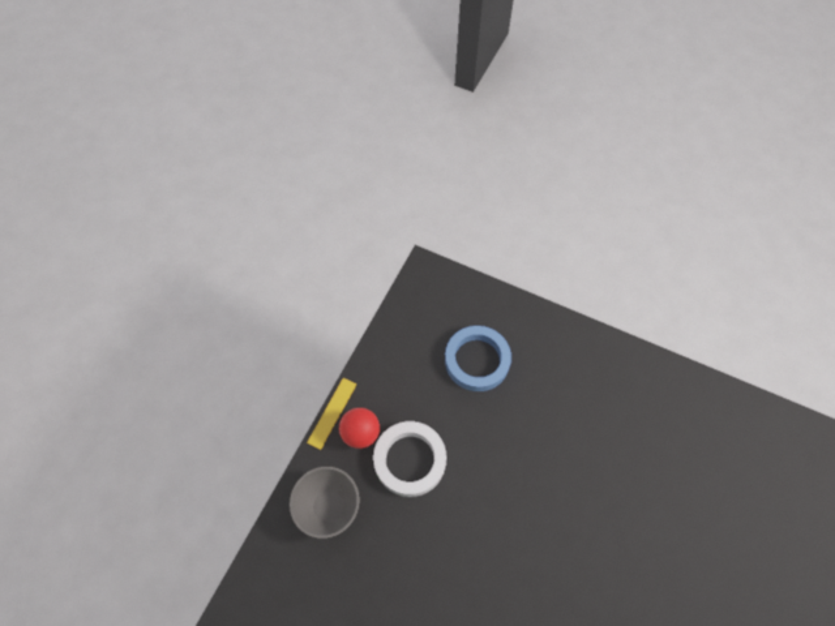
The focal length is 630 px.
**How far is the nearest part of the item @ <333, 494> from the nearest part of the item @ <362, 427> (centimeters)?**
4.3

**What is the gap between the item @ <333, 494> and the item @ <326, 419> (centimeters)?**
5.2

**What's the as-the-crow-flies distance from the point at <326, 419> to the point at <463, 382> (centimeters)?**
22.4

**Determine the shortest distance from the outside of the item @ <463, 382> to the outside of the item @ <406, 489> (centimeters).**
9.0

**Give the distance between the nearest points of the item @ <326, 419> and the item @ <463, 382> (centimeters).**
15.0

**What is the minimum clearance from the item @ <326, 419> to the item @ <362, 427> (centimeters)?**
2.1

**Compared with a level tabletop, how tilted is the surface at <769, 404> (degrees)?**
0

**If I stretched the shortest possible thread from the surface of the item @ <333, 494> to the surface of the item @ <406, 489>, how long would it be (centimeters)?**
4.1

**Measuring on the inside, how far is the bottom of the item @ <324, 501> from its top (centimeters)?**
4.3

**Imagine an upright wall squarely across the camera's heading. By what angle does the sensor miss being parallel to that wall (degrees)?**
64

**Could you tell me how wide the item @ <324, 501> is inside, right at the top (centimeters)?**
9.2

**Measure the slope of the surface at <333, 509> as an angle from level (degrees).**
1

